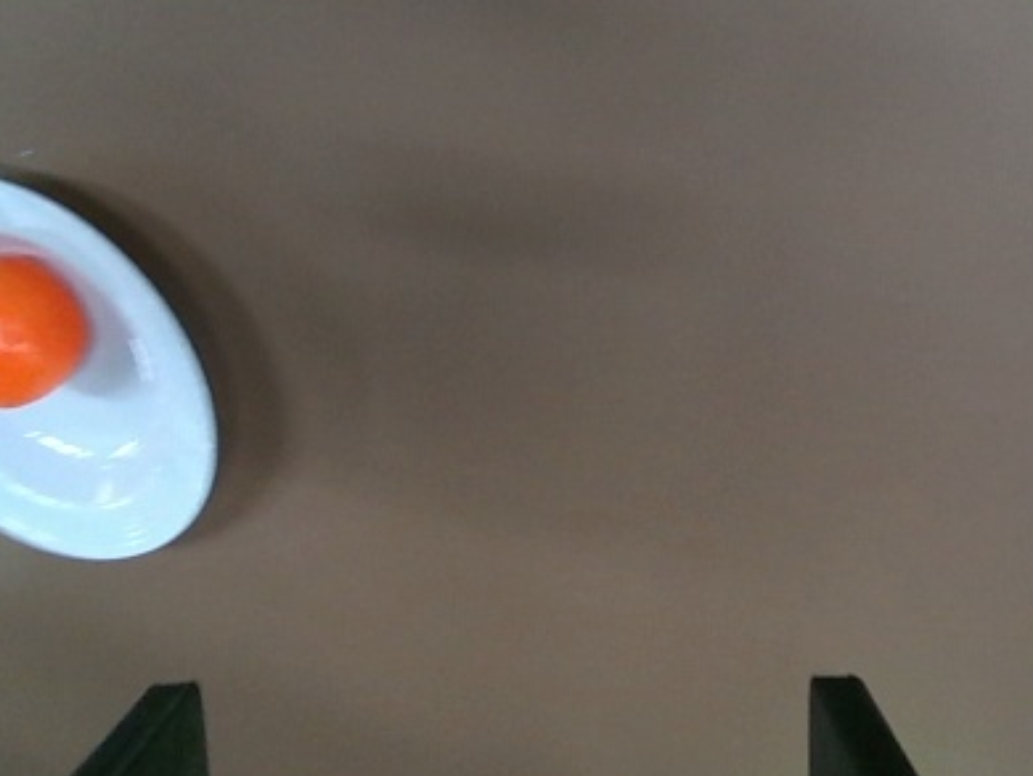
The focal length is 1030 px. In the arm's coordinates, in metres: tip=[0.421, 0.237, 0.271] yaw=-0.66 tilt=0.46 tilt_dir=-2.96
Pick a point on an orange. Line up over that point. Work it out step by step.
Orange: pixel (3, 324)
Going straight down, the gripper lands at: (763, 177)
Error right in the image ~ -0.343 m
Error up in the image ~ -0.083 m
Image right, in the arm's axes = (cos(yaw), sin(yaw)) = (cos(-0.66), sin(-0.66)) = (0.790, -0.613)
Image up, in the arm's axes = (-sin(yaw), cos(yaw)) = (0.613, 0.790)
Move = error right * image right + error up * image up = -0.343 * (0.790, -0.613) + (-0.083) * (0.613, 0.790) = (-0.322, 0.145) m
New position = tip + move = (0.421, 0.237) + (-0.322, 0.145) = (0.099, 0.382) m
Distance to move = sqrt((-0.322)**2 + 0.145**2) = 0.353 m
Lined up before the move (within 0.02 m)? 0.353 >= 0.02, so no
